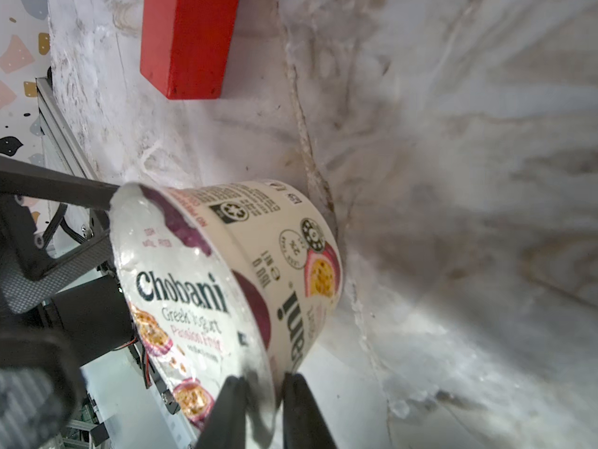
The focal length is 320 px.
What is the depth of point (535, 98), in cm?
7.7
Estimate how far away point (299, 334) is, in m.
0.095
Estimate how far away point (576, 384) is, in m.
0.083
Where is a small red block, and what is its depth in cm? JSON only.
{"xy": [193, 17], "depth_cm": 12.8}
